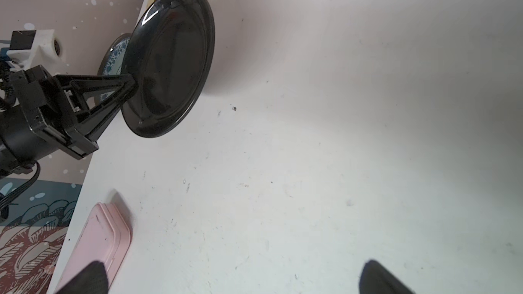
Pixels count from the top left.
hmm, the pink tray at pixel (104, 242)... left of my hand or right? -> Left
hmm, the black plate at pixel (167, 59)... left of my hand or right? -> Left
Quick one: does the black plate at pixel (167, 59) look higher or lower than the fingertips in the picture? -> Higher
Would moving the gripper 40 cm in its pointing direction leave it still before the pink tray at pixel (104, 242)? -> No
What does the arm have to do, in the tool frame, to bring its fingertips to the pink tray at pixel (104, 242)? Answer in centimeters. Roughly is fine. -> Left: 18 cm, down: 20 cm, forward: 19 cm
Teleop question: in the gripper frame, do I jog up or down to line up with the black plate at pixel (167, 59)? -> Up
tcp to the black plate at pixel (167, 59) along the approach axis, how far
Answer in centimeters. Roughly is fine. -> About 22 cm
